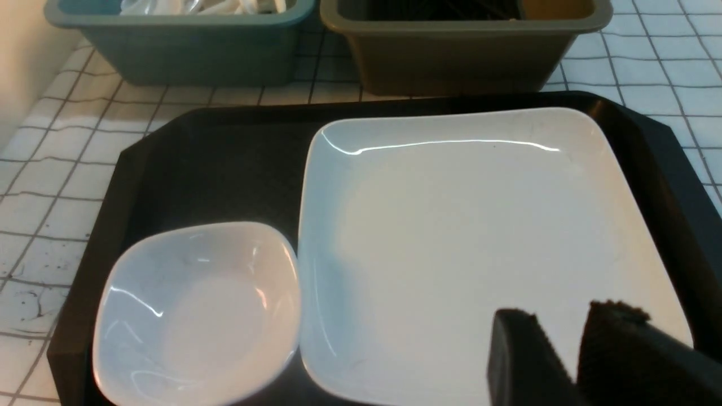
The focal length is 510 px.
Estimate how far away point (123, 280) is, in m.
0.34
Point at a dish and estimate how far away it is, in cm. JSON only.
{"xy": [197, 310], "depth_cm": 35.4}
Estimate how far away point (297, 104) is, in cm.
49.8
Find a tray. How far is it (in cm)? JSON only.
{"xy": [225, 170], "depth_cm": 44.0}
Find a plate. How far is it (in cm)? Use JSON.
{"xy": [479, 237], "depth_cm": 38.9}
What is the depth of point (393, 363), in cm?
32.9
